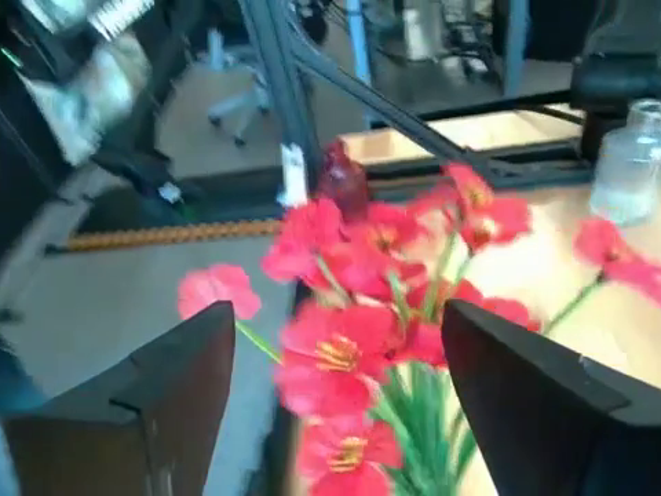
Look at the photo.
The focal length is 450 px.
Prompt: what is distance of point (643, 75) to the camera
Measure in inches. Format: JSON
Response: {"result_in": 18.5}

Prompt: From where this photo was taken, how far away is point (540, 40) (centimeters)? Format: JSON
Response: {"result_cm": 253.3}

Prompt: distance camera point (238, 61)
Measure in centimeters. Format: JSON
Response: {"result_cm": 204.2}

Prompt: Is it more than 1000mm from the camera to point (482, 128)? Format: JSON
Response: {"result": false}

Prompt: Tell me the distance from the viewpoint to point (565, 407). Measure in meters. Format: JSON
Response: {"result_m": 0.067}

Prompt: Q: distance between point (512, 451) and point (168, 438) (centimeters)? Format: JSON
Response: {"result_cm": 5.8}

